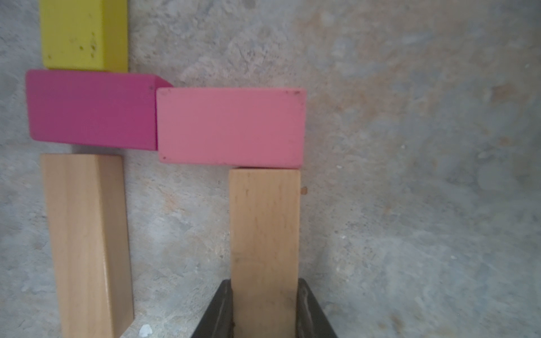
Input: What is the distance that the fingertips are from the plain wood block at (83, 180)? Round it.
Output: 0.10 m
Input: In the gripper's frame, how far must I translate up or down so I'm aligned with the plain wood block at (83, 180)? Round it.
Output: up by 0.05 m
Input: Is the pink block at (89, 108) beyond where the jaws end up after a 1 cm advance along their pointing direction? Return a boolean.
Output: true
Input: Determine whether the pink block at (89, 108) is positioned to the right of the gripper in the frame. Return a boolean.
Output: false
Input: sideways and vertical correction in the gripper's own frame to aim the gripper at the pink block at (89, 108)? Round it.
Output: left by 0.08 m and up by 0.08 m
